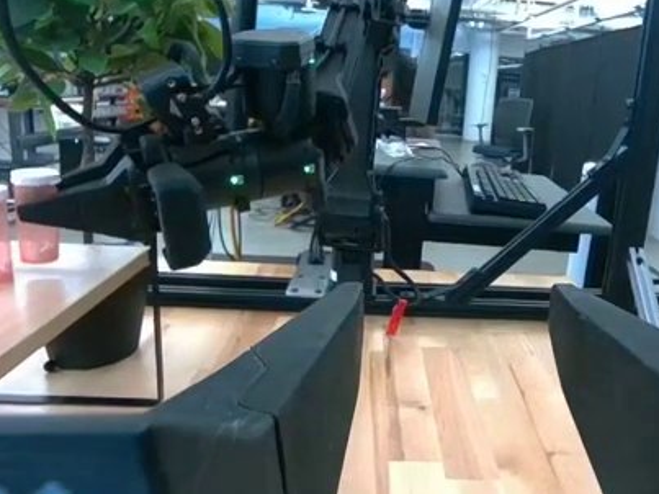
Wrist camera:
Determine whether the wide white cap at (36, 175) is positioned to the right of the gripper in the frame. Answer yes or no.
No

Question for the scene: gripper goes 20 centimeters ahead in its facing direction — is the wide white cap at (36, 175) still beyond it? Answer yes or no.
Yes

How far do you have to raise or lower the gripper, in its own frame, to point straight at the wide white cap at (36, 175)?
4.6 centimeters down

